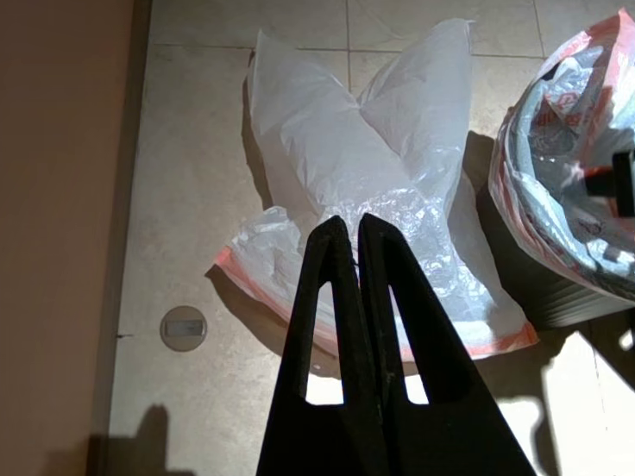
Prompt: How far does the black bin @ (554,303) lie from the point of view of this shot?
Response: 65.2 centimetres

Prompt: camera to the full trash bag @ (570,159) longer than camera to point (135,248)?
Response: no

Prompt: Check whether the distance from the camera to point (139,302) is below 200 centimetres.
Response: yes

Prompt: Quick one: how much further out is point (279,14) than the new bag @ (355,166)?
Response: 33.3 centimetres

